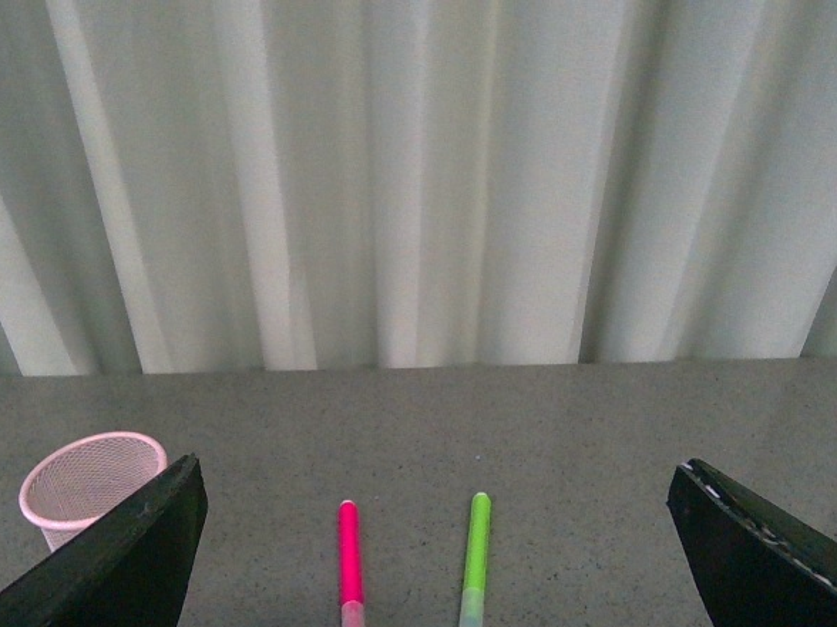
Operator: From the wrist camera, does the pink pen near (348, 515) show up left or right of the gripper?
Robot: Left.
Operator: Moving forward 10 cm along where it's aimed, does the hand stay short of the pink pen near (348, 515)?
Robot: Yes.
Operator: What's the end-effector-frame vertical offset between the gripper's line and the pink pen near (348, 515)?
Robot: Down 27.9 cm.
